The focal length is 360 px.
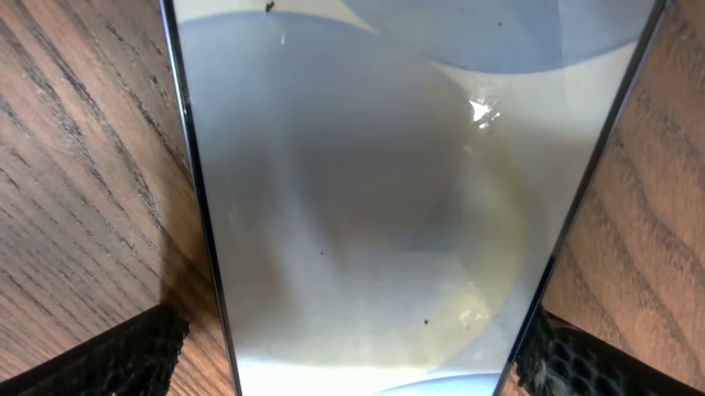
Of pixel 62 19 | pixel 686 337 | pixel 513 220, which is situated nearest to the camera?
pixel 62 19

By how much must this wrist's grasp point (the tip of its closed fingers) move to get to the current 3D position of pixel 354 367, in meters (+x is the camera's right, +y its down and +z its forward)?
(0.001, 0.015, 0.008)

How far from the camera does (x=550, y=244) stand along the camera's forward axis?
0.280ft

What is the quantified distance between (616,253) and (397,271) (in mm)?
55

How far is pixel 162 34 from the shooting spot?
6.2cm

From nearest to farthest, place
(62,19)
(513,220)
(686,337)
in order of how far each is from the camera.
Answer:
1. (62,19)
2. (513,220)
3. (686,337)

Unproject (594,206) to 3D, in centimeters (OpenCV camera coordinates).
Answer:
(5.5, 0.2, 8.1)

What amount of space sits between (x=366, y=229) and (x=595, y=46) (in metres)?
0.056

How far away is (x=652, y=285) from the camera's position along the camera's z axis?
0.094 m

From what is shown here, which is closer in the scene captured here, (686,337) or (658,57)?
(658,57)

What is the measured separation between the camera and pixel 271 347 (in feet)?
0.324

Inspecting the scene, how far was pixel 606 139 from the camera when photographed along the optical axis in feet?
0.241

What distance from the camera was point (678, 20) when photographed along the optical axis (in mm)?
63

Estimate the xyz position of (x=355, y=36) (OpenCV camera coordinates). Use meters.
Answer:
(0.000, -0.028, 0.062)

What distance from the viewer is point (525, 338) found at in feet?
0.322

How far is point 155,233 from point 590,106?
0.317 feet

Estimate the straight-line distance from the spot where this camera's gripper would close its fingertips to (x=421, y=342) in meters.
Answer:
0.021

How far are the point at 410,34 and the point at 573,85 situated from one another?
33 millimetres

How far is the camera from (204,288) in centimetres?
9.1

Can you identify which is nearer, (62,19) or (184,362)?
(62,19)

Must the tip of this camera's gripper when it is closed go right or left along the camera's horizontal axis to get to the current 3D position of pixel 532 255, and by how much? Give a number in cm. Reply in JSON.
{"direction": "right", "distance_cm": 4.4}

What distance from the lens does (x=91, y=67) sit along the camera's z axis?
0.065 meters

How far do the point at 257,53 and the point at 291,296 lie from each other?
2.25 inches

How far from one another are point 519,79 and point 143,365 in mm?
101

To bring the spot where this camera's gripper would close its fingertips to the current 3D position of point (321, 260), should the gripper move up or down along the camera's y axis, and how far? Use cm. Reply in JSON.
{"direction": "up", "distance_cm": 1.9}

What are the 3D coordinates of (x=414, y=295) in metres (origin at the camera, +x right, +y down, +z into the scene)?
(0.015, 0.024, 0.091)
